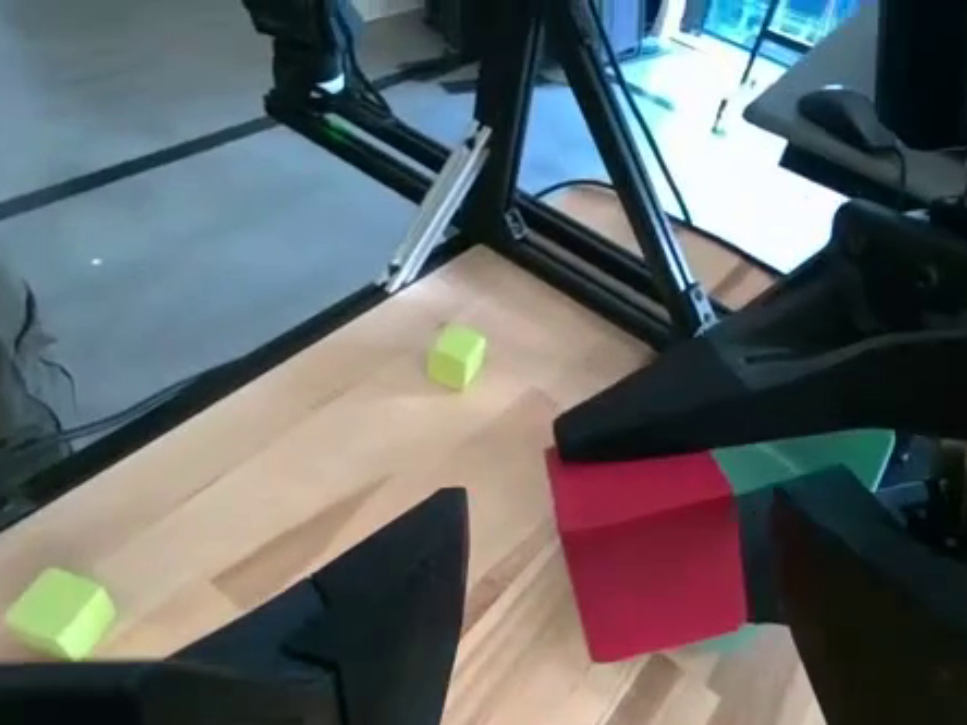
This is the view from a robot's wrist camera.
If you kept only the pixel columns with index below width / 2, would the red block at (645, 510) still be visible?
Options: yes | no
no

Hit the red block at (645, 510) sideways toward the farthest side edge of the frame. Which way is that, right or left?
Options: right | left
left

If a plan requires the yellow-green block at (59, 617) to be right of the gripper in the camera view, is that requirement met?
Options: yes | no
no

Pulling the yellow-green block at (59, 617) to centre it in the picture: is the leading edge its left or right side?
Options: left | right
right

